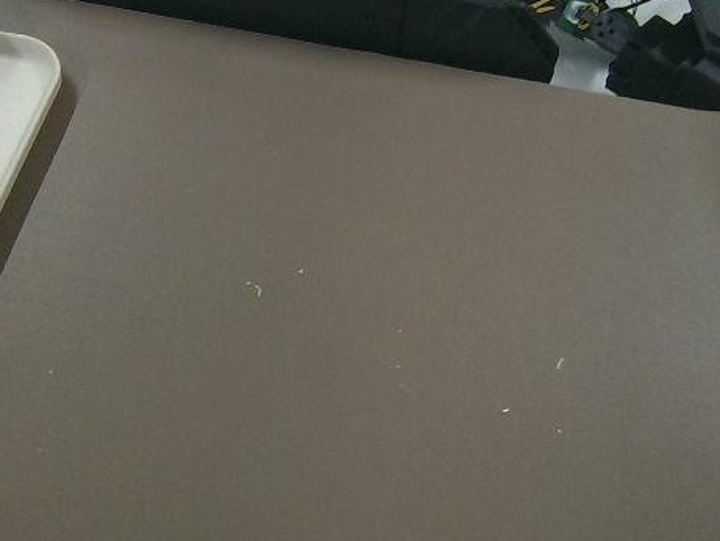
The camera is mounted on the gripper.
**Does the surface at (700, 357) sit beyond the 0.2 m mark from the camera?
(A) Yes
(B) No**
(A)

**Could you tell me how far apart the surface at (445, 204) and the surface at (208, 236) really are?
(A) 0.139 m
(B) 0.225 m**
(A)

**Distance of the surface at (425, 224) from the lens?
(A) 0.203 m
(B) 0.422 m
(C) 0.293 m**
(B)

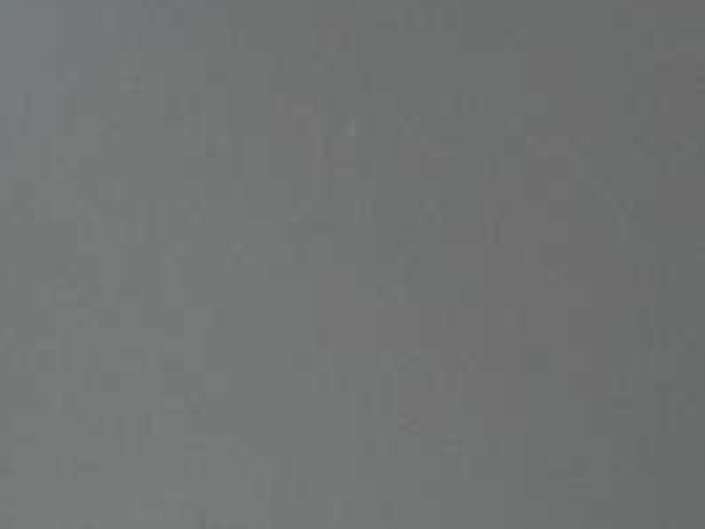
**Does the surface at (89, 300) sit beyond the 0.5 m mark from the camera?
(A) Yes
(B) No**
(B)

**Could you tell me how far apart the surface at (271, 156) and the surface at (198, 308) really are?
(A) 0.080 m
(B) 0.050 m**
(B)

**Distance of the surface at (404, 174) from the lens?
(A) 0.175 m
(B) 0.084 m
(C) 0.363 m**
(C)

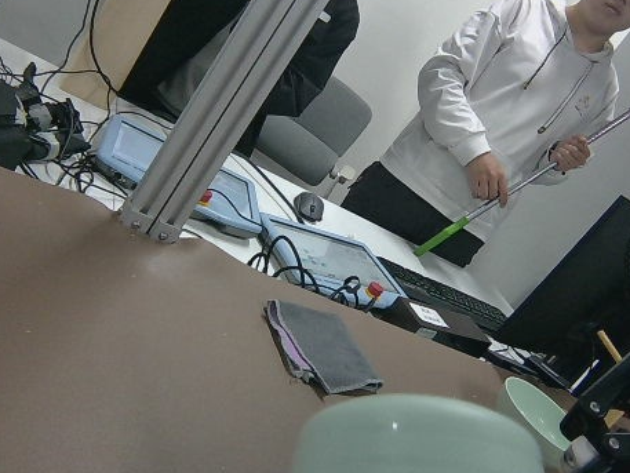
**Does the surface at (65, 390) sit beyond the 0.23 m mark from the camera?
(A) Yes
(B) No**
(A)

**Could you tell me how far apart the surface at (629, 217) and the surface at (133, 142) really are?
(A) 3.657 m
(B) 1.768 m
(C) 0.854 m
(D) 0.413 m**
(C)

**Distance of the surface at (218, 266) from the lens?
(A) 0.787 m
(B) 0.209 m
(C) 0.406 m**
(A)

